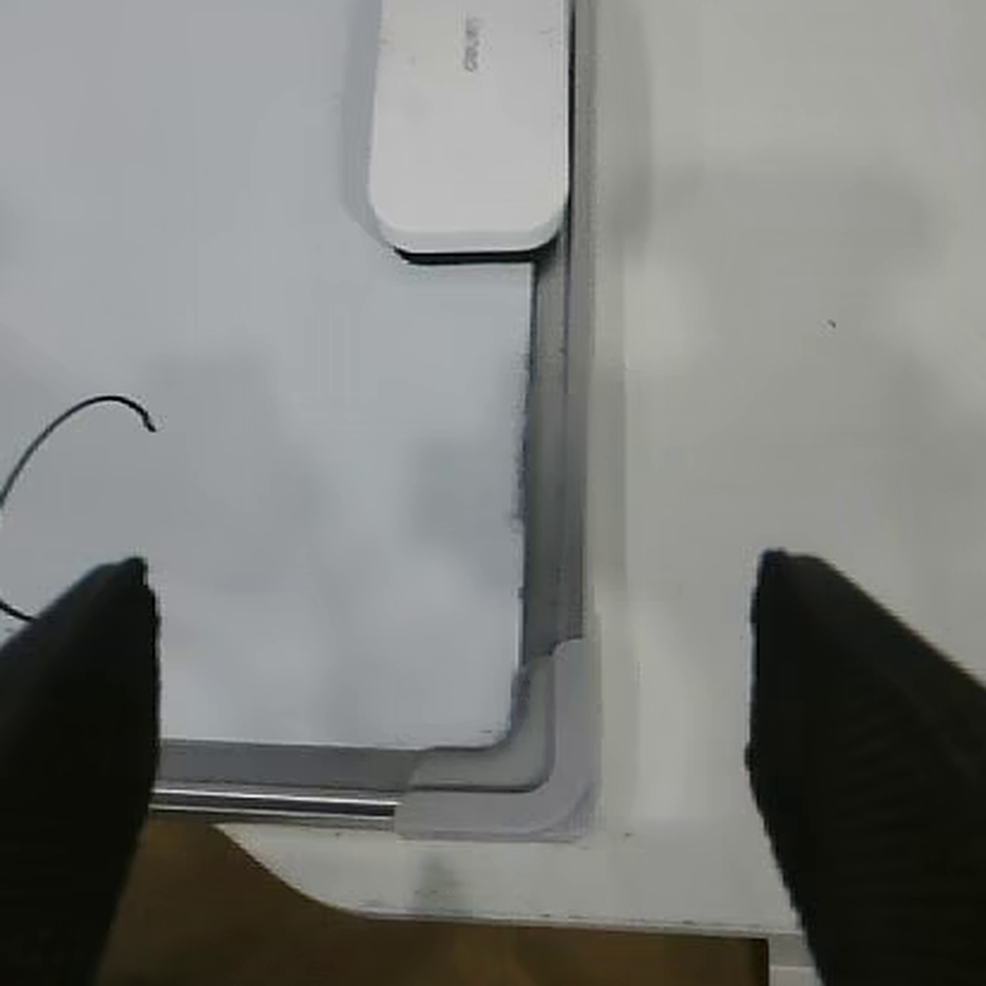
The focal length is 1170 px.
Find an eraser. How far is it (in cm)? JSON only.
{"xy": [466, 91], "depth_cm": 36.0}
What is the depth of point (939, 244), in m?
0.372
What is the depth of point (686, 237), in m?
0.377
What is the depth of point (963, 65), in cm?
40.7
